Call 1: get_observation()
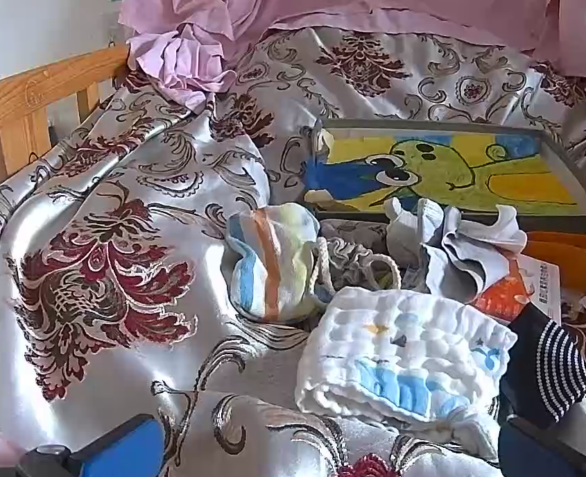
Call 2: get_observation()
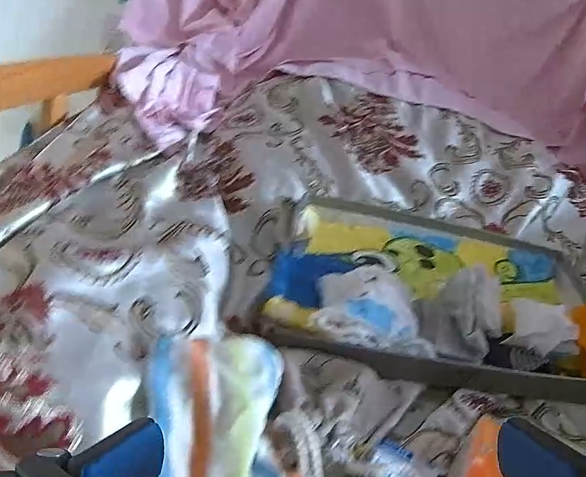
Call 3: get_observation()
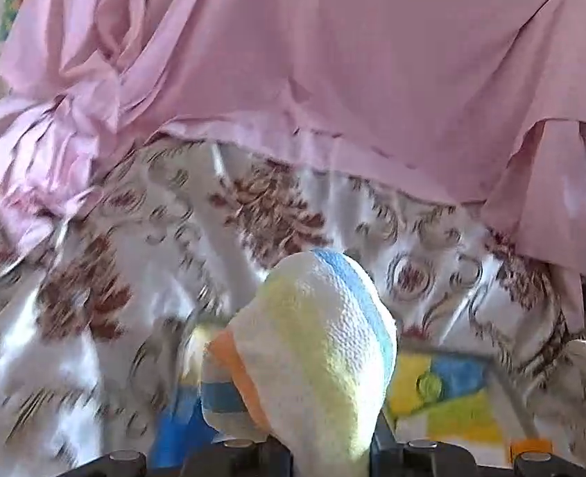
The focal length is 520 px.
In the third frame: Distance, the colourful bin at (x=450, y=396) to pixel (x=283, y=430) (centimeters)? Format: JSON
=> {"result_cm": 46.5}
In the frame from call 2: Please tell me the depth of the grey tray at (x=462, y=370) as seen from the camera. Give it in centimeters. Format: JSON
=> {"result_cm": 40.7}
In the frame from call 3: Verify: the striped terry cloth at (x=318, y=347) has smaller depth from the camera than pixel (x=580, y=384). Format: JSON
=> {"result": true}
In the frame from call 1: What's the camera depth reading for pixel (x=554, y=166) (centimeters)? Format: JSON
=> {"result_cm": 67.0}
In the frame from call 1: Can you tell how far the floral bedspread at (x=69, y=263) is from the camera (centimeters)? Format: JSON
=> {"result_cm": 36.4}
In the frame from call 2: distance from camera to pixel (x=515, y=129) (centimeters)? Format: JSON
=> {"result_cm": 83.8}
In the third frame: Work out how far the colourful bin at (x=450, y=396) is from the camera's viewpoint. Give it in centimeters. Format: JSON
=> {"result_cm": 52.5}
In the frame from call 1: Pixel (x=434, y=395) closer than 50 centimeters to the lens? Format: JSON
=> {"result": true}
